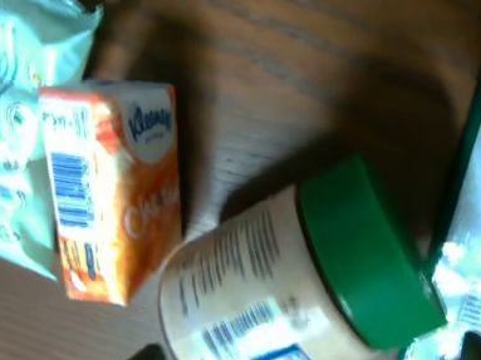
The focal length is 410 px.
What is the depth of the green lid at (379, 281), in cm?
12.3
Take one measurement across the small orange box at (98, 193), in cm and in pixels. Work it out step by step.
Physical size: about 4.6 cm
Edges: (53, 196), (178, 189)
Size in pixels = sqrt((178 - 53)^2 + (196 - 189)^2) = 125 px
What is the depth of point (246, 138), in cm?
16.8
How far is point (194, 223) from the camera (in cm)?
18.5
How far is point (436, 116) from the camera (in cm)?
15.5
